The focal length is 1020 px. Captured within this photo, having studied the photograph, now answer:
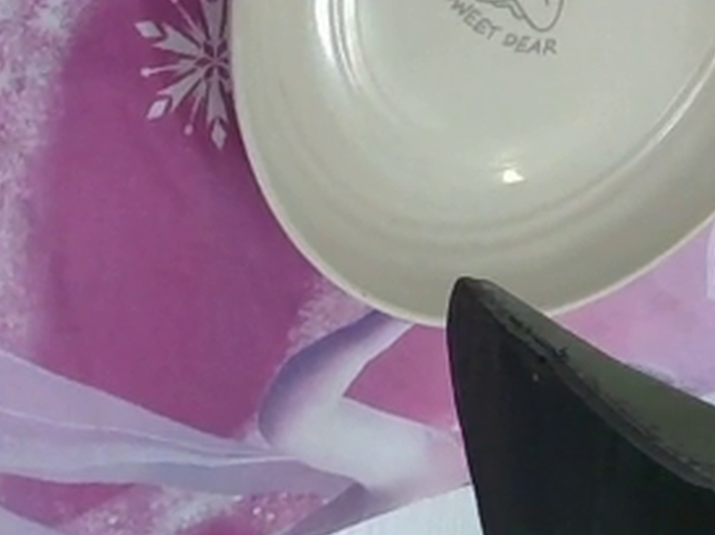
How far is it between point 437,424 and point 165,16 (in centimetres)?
17.6

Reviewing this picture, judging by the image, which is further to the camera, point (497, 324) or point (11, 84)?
point (11, 84)

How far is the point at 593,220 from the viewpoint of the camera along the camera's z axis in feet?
1.07

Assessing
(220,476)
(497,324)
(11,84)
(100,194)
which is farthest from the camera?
(220,476)

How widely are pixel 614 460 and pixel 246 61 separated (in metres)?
0.15

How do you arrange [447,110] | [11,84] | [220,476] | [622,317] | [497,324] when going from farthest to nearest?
[622,317] > [220,476] > [447,110] > [11,84] > [497,324]

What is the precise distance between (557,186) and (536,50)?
46 millimetres

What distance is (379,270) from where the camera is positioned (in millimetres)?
286

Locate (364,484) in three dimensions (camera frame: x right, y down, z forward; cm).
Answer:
(0.1, 7.2, 35.2)

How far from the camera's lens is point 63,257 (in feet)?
0.83

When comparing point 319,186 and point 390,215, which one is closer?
point 319,186

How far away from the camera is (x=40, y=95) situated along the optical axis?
0.761 feet

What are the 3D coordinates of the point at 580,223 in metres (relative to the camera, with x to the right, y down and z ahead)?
(0.067, -0.014, 0.326)

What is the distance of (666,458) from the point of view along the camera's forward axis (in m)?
0.09

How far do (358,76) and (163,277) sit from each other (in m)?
0.07

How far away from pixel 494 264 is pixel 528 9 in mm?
76

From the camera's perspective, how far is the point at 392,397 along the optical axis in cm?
33.8

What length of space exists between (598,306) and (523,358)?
0.25m

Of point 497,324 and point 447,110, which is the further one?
point 447,110

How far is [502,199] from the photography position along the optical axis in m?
0.32

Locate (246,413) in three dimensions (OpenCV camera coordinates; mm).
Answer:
(-34, 44, 311)

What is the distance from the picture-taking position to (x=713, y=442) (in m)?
0.09

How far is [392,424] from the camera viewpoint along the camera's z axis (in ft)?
1.13
